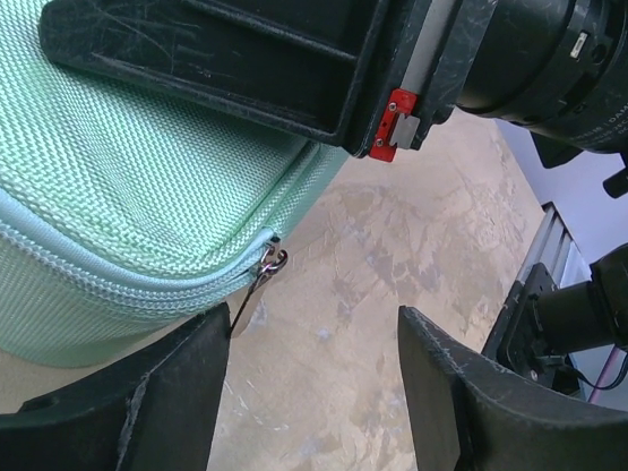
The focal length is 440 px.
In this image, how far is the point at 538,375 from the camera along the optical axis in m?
0.385

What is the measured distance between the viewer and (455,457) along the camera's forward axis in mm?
80

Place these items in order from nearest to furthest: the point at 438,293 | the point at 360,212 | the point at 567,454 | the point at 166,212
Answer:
the point at 567,454 < the point at 166,212 < the point at 360,212 < the point at 438,293

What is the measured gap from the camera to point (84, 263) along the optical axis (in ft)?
0.301

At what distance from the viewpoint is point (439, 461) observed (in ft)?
0.302

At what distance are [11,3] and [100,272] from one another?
0.219ft

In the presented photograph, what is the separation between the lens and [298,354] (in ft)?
0.757

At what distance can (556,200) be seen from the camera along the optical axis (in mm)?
656

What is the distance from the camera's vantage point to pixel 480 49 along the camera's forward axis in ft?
0.420

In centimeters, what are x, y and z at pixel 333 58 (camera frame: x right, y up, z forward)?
(0.5, 4.7, 11.7)

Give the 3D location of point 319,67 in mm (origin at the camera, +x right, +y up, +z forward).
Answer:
(2, 45, 120)

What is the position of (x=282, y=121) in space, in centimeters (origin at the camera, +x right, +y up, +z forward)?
(-0.8, 3.1, 12.0)

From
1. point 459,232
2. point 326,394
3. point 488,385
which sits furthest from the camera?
point 459,232

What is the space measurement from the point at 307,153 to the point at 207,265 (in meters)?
0.070

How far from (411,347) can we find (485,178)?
1.472 ft

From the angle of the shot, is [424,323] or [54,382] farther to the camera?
[54,382]

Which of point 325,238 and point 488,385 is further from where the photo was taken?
point 325,238

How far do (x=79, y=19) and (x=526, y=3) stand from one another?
117 mm

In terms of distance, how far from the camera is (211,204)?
0.393ft

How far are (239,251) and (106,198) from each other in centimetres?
3.4

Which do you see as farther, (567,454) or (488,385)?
(488,385)

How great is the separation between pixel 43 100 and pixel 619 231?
733 mm

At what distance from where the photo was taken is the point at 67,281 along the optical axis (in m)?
0.095
